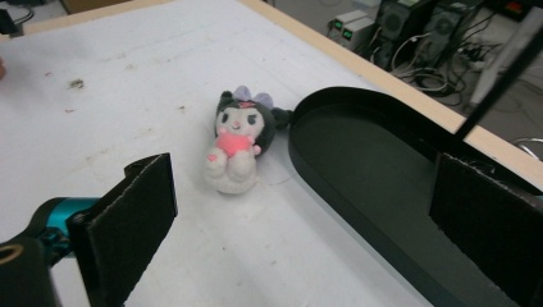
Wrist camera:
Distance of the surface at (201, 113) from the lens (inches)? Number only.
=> 13.7
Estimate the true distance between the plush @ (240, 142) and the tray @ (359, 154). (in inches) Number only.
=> 5.7
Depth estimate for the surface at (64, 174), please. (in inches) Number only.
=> 11.1
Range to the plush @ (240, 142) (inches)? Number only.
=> 9.8
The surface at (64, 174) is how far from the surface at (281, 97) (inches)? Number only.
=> 10.3
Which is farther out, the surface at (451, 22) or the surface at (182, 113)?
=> surface at (451, 22)
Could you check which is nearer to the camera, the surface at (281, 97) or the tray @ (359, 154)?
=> tray @ (359, 154)
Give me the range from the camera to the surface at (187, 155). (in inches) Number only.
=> 12.0
